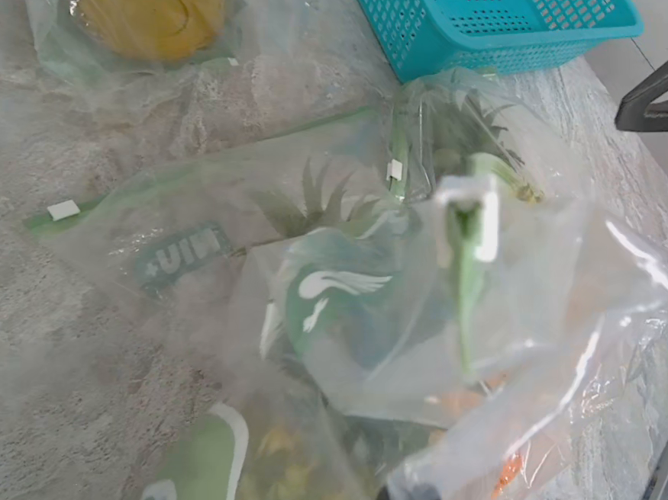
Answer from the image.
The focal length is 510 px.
Camera-to-point (95, 366) range in centimeters? -> 31.2 centimeters
Depth estimate for point (180, 161), please. Use centimeters. -> 37.3 centimeters
Quick one: depth of point (569, 0) in centimeters? -> 60.0 centimeters
Which is closest to the camera between point (60, 404) and point (211, 107)? -> point (60, 404)
How far back from the lens is point (43, 459) in centimeters? -> 29.1 centimeters
Point (101, 336) is how far from the camera in centimeters? -> 31.8 centimeters
I'd like to know the distance between point (180, 161) and point (95, 366). Use centimeters. -> 13.4 centimeters
What is the Euclidean distance between point (43, 459) and point (569, 0) in centimeters? -> 67.0 centimeters
